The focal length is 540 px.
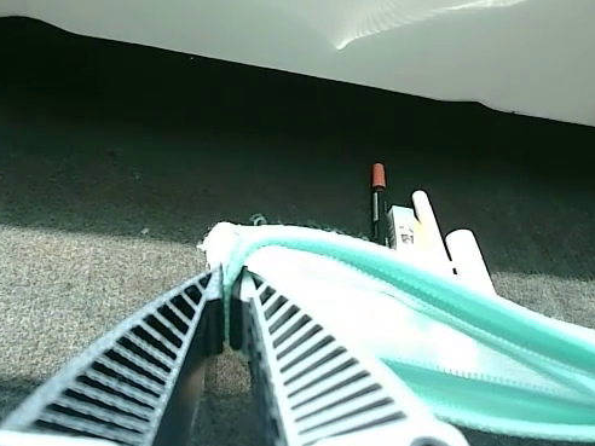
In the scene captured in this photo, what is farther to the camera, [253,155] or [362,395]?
[253,155]

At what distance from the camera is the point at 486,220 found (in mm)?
450

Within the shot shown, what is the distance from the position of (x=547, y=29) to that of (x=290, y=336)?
0.391 metres

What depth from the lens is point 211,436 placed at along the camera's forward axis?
0.292 metres

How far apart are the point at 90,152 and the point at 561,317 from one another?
368 millimetres

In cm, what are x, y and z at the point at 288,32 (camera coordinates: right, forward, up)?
(-0.7, 39.3, 13.8)

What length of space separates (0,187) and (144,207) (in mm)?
98

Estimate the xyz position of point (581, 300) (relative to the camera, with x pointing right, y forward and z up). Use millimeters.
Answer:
(209, 410, -57)

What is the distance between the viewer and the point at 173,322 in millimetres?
113

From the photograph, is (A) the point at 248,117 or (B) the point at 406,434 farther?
(A) the point at 248,117

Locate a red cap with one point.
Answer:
(380, 175)

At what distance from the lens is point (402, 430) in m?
0.080

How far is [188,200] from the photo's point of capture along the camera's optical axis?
0.403 metres

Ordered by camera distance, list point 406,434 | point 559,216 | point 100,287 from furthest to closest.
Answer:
point 559,216
point 100,287
point 406,434

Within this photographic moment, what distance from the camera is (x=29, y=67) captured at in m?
0.463

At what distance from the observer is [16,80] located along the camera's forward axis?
0.452 meters

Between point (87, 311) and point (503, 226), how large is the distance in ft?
1.054

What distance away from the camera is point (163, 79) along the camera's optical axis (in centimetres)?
49.1
